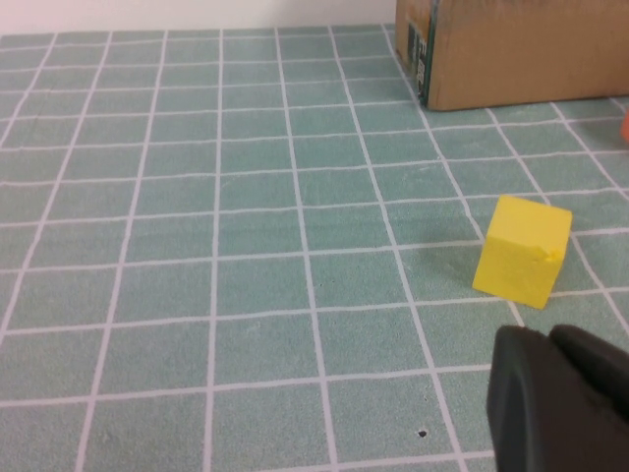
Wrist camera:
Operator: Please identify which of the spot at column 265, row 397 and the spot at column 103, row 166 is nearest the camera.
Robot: The spot at column 265, row 397
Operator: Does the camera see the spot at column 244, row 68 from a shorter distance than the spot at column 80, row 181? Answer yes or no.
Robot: No
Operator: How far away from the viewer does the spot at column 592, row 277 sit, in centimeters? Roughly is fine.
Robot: Approximately 30 centimeters
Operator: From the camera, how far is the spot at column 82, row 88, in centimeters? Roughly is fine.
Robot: Approximately 46 centimeters
